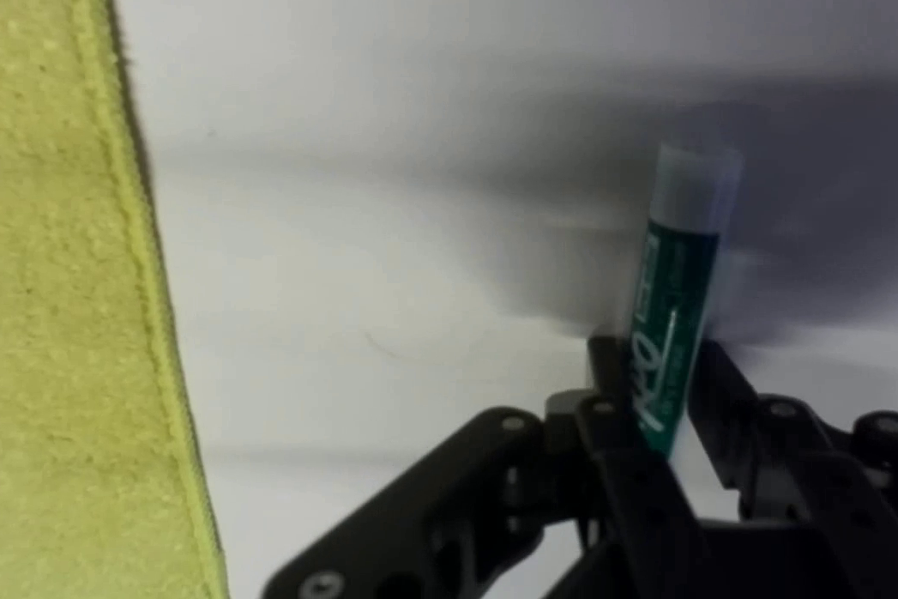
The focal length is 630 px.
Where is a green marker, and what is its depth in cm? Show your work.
Pixel: (678, 302)
Edge pixels: (635, 293), (705, 306)
Size in the image = √((705 − 635)² + (306 − 293)²) = 71 px
True size ≈ 1.7 cm
Depth = focal length × true size ÷ size in the image = 630 × 1.7 ÷ 71 = 15.1 cm
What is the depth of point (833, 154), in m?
0.153
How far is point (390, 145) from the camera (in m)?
0.151
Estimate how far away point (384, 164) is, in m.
0.154
